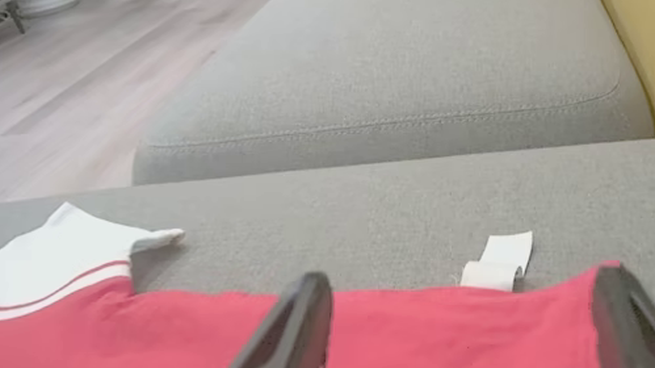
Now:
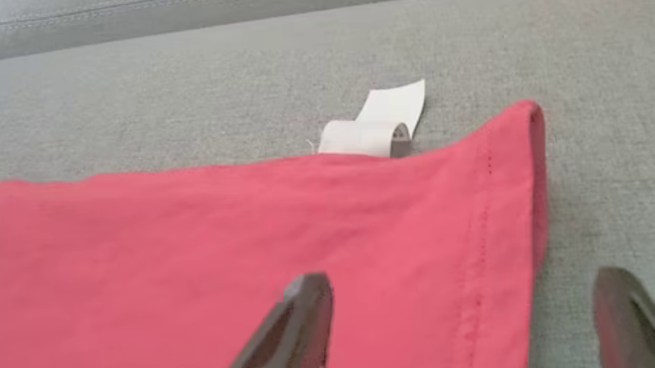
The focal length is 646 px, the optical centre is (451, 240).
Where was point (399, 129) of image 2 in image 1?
[517, 270]
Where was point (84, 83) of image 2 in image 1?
[263, 213]
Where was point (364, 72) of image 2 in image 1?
[482, 220]
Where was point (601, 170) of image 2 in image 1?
out of view
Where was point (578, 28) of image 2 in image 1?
[646, 191]
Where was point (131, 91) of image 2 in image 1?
[302, 223]
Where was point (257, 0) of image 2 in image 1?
[373, 139]
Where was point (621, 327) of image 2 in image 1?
on the gripper
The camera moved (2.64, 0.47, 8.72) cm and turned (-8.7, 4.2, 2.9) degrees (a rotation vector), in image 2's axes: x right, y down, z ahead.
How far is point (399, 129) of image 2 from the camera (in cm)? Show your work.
Match in image 1: (517, 270)
Lens distortion: small
With the camera's turn undone = (517, 270) rotated by (8.7, -4.2, -2.9) degrees = (468, 170)
Parallax in x = 468 - 399 = 69 px
Pixels from centre = 468 - 451 = 17 px
Depth = (focal length · move right - pixels from centre · move ahead) / parallax = (646 · 2.64 - 17 · 8.72) / 69 = (1705.44 - 148.24) / 69 = 1557.2 / 69 = 22.6 cm
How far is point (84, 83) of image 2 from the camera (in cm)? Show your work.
Match in image 1: (263, 213)
Lens distortion: small
With the camera's turn undone = (263, 213) rotated by (8.7, -4.2, -2.9) degrees = (203, 123)
Parallax in x = 203 - 84 = 119 px
Pixels from centre = 203 - 451 = -248 px
Depth = (focal length · move right - pixels from centre · move ahead) / parallax = (646 · 2.64 - (-248) · 8.72) / 119 = (1705.44 - (-2162.56)) / 119 = 3868 / 119 = 32.5 cm
